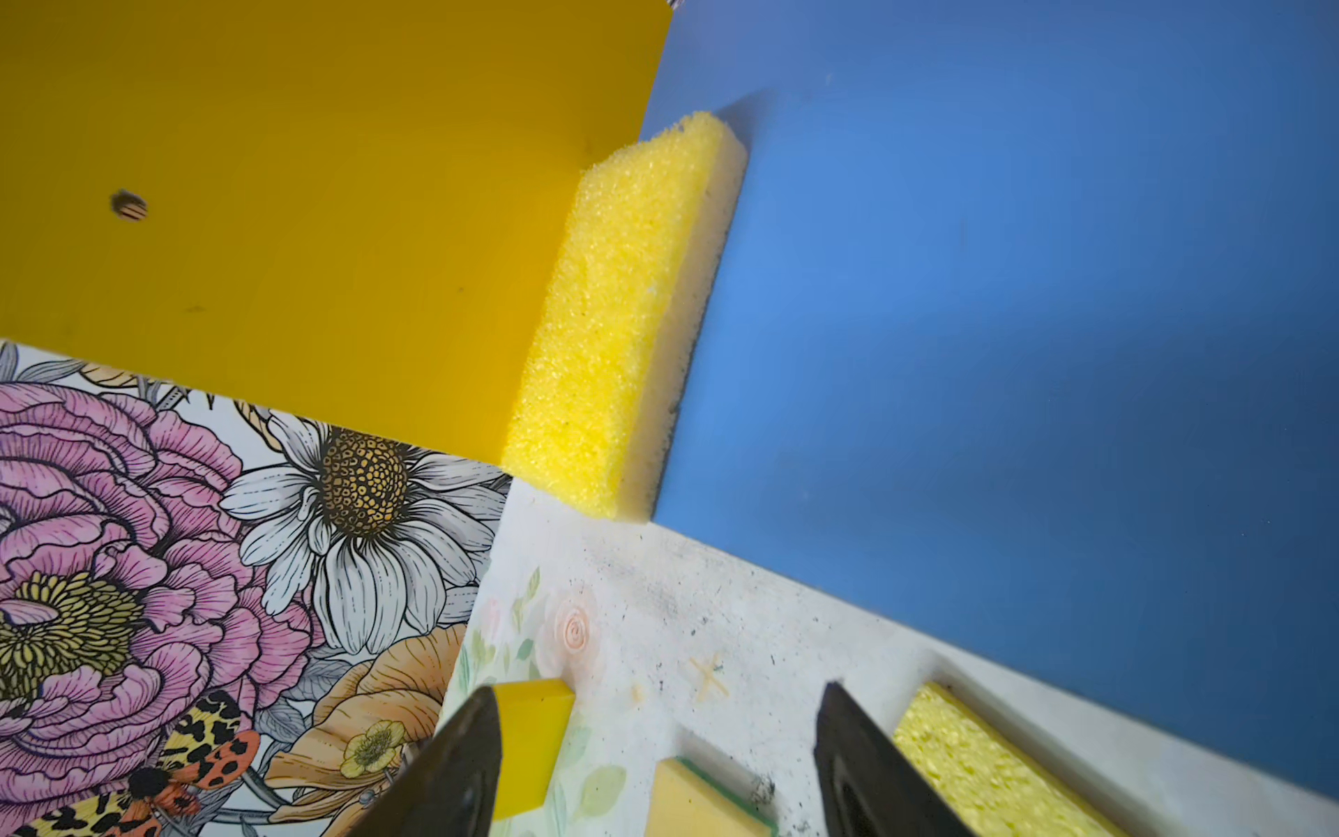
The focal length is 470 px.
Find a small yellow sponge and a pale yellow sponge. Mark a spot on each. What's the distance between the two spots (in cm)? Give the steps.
Small yellow sponge: pixel (1001, 792), depth ≈ 16.8 cm
Pale yellow sponge: pixel (648, 222), depth ≈ 14.8 cm
Offset in the image plane ≈ 22.2 cm
Depth offset = 16.8 − 14.8 = 2.0 cm
Distance = √(offset in the image plane² + depth offset²) = √(22.2² + 2.0²) = 22.3 cm
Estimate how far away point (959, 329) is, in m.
0.09
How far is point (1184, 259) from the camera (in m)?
0.07
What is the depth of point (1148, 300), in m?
0.07
